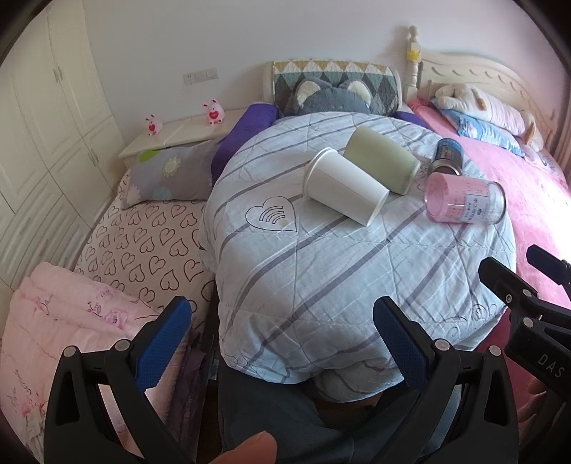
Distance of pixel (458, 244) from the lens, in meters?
0.225 m
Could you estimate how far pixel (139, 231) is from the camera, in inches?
36.5 in
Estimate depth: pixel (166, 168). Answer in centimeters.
100.3 cm
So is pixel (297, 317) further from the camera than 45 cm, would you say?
No
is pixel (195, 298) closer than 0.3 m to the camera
No
